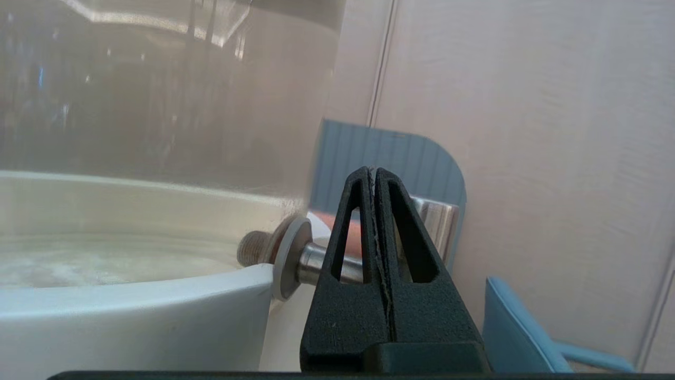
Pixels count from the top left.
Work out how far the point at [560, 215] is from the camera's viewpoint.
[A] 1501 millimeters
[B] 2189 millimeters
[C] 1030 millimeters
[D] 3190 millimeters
C

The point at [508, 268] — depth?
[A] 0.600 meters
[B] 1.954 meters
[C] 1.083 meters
C

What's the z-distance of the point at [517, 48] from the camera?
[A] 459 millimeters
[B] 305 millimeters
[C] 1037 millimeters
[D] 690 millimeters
C

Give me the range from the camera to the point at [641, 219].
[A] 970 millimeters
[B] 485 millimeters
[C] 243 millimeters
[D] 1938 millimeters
A

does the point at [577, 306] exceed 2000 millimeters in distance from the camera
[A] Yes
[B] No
B

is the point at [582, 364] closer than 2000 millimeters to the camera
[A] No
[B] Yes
B

